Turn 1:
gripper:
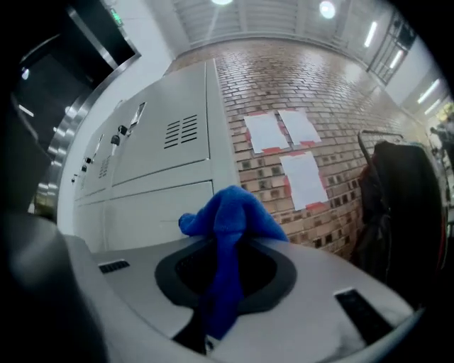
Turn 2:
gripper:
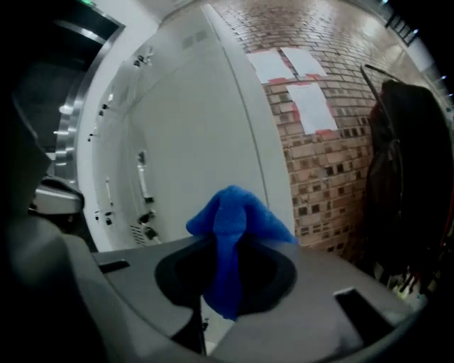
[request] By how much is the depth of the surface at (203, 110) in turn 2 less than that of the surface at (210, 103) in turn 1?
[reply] 3.8 centimeters
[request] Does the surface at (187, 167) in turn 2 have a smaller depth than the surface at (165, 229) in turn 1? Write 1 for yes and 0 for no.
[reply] 0
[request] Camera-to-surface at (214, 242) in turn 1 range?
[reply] ~8.5 centimeters
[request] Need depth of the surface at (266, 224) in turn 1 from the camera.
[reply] ~9.6 centimeters
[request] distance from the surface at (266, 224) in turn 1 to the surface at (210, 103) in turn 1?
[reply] ~22.5 centimeters
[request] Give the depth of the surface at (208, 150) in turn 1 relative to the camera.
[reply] ~15.2 centimeters
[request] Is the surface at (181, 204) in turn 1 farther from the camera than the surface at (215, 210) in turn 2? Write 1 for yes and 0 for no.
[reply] 1
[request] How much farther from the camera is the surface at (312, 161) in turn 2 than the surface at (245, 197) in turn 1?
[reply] 36.1 centimeters
